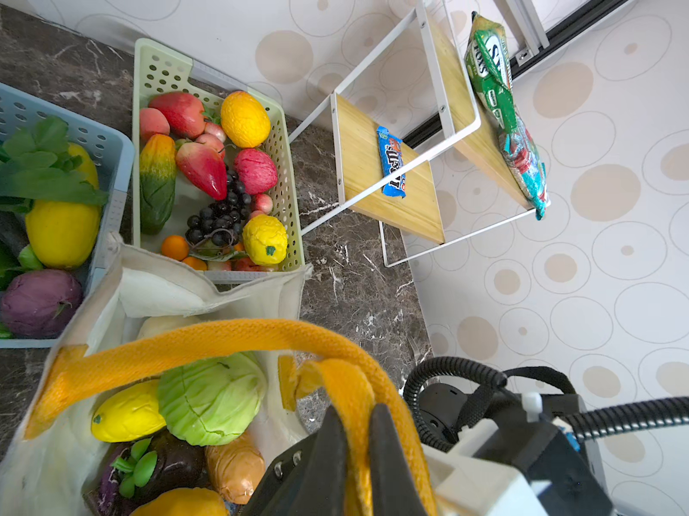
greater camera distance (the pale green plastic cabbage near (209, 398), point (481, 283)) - point (481, 283)
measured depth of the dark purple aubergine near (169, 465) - 28.3 centimetres
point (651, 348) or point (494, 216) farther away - point (494, 216)
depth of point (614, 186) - 54.3 centimetres
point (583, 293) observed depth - 58.2 centimetres
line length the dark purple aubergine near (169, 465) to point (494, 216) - 74.3 centimetres
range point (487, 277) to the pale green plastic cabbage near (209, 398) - 68.6 centimetres
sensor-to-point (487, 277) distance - 71.8 centimetres
